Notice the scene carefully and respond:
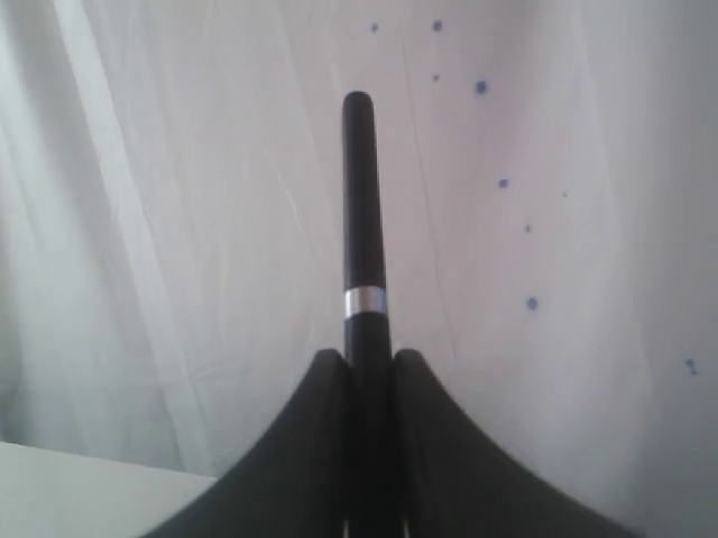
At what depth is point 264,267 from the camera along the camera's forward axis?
0.608m

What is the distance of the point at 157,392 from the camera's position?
758 millimetres

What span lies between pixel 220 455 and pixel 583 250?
523 mm

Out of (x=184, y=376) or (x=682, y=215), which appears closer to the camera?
(x=682, y=215)

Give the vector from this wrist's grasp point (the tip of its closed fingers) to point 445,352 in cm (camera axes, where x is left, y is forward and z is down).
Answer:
(-8.0, 39.1, 6.6)

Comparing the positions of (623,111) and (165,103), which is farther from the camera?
(165,103)

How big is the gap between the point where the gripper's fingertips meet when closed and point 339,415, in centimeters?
2.7

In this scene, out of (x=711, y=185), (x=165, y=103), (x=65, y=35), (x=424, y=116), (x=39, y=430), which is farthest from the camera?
(x=39, y=430)

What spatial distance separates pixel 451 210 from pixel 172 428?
51.6 centimetres

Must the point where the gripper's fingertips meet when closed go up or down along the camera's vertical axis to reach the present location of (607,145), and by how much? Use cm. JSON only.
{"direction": "up", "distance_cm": 10.7}

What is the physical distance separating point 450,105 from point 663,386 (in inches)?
10.80

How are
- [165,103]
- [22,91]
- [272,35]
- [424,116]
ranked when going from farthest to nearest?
[22,91], [165,103], [272,35], [424,116]

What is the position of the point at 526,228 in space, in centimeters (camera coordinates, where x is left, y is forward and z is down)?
(-13.7, 45.0, -1.4)

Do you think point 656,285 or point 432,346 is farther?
point 432,346

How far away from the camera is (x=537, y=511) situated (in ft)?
0.205

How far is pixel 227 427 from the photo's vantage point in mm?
695

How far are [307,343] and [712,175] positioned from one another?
0.398 m

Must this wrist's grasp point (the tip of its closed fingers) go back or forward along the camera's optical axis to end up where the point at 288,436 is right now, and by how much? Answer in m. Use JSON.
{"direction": "back", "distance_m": 0.036}

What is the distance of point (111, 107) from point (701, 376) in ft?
2.220

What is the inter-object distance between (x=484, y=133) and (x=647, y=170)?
0.124m

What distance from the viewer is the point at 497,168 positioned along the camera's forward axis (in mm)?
454

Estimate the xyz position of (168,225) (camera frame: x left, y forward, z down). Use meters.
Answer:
(0.231, 0.677, -0.023)

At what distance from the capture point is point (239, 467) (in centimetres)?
7.6

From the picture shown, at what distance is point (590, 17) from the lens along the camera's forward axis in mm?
400

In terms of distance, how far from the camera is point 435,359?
0.518 metres

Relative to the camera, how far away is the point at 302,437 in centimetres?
8.3

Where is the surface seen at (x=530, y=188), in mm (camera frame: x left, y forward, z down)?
(-137, 443, -45)
